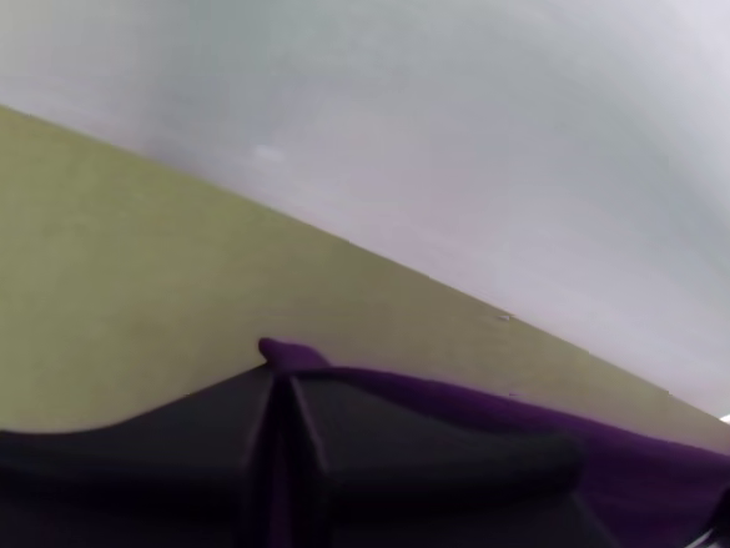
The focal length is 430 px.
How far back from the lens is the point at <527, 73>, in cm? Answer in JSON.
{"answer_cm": 19.5}
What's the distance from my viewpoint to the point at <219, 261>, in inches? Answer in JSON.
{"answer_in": 7.2}
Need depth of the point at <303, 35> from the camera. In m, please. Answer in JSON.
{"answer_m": 0.191}
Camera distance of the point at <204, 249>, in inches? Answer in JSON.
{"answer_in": 7.1}
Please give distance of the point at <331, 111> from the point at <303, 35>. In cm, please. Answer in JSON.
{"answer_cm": 5.3}
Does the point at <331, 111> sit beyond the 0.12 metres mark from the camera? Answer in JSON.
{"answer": true}
